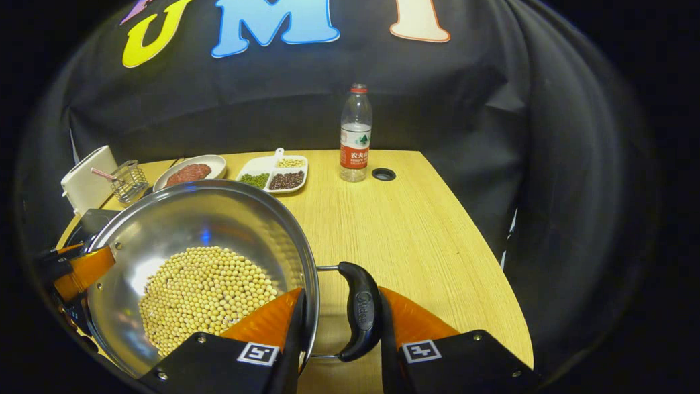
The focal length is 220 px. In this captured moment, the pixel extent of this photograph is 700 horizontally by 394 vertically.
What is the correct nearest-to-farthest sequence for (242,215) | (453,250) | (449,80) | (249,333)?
1. (249,333)
2. (242,215)
3. (453,250)
4. (449,80)

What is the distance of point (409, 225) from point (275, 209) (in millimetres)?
252

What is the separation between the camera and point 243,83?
1.489 feet

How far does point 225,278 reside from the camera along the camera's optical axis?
17.2 cm

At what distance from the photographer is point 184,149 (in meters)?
0.55

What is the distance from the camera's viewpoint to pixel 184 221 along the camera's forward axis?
19.4cm

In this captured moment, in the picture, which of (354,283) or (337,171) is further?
(337,171)

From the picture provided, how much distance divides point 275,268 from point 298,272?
46 mm

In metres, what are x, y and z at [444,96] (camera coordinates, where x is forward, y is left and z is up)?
(0.496, -0.266, 0.316)

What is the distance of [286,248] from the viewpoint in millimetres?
161

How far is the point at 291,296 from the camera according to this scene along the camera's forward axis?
0.12 m

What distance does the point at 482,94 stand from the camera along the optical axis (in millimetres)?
471

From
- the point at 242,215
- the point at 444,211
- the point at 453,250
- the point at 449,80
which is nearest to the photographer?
the point at 242,215

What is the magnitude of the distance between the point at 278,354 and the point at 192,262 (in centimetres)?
19.1

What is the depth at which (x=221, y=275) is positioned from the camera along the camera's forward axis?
0.17 m

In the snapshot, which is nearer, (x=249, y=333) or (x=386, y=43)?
(x=249, y=333)

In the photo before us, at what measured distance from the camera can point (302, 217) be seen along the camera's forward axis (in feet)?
1.19

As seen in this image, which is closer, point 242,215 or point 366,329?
point 366,329

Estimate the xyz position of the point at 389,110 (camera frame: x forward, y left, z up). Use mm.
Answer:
(532, -110, 264)

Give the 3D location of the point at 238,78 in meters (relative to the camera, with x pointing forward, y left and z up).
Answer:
(0.441, 0.293, 0.369)

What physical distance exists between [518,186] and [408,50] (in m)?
0.59

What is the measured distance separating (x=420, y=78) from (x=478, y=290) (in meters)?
0.55

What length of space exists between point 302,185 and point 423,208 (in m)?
0.24
